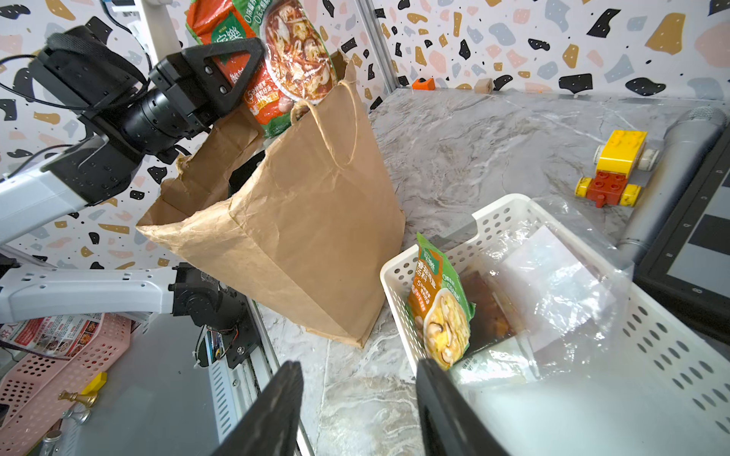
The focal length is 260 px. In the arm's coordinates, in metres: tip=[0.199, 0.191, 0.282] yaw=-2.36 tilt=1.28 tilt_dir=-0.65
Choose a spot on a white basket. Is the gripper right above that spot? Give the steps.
White basket: pixel (642, 402)
Spot straight below the gripper: (469, 453)
Error right in the image ≈ 0.160 m
Error up in the image ≈ 0.028 m
Image right, in the arm's axes = (cos(yaw), sin(yaw)) = (cos(-2.36), sin(-2.36)) = (-0.710, -0.704)
Image up, in the arm's axes = (-sin(yaw), cos(yaw)) = (0.704, -0.710)
Move = error right · image right + error up · image up = 0.160 · (-0.710, -0.704) + 0.028 · (0.704, -0.710) = (-0.094, -0.133) m
Target = tip + move = (0.199, 0.191) + (-0.094, -0.133) = (0.105, 0.058) m
Length of the move = √((-0.094)² + (-0.133)²) = 0.163 m
Lined up (within 0.02 m)? 0.163 ≥ 0.02, so no
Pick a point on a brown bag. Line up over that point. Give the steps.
Brown bag: pixel (300, 239)
Spot straight below the gripper: (469, 453)
Error right in the image ≈ -0.097 m
Error up in the image ≈ 0.144 m
Image right, in the arm's axes = (cos(yaw), sin(yaw)) = (cos(-2.36), sin(-2.36)) = (-0.710, -0.704)
Image up, in the arm's axes = (-sin(yaw), cos(yaw)) = (0.704, -0.710)
Move = error right · image right + error up · image up = -0.097 · (-0.710, -0.704) + 0.144 · (0.704, -0.710) = (0.170, -0.034) m
Target = tip + move = (0.199, 0.191) + (0.170, -0.034) = (0.369, 0.157) m
Length of the move = √(0.170² + (-0.034)²) = 0.173 m
Lined up before moving (within 0.02 m)? 0.173 ≥ 0.02, so no
